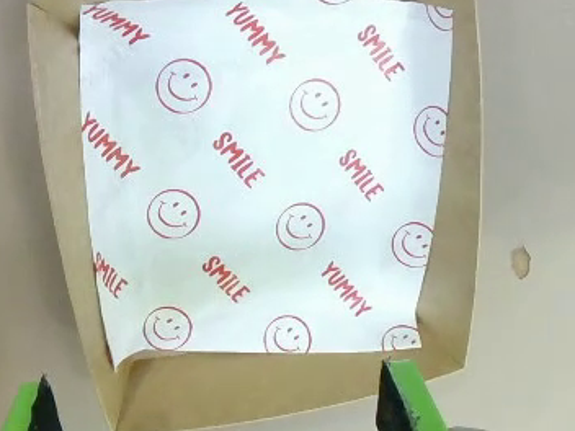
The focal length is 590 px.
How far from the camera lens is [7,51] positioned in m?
0.172

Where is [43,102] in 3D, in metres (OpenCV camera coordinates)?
(-0.070, -0.033, 0.159)

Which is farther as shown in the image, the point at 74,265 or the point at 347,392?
the point at 347,392

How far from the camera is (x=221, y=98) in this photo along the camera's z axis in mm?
190

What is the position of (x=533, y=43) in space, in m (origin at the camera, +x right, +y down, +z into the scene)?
(0.100, -0.068, 0.219)

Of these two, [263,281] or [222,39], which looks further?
[263,281]

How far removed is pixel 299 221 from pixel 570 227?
0.132m

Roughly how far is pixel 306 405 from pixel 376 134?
99mm

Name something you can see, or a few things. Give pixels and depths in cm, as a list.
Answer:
- empty cardboard box [267, 186]: 20.3 cm

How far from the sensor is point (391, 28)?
191 mm

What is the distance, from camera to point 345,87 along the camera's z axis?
0.197m

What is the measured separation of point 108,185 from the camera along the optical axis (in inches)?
7.48

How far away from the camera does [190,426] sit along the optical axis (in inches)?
7.61

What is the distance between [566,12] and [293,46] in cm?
12.2

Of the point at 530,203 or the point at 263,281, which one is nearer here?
the point at 263,281

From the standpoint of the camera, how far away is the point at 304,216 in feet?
0.688

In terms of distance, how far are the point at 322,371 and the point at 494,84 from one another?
12.8cm

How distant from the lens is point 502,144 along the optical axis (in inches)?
9.01
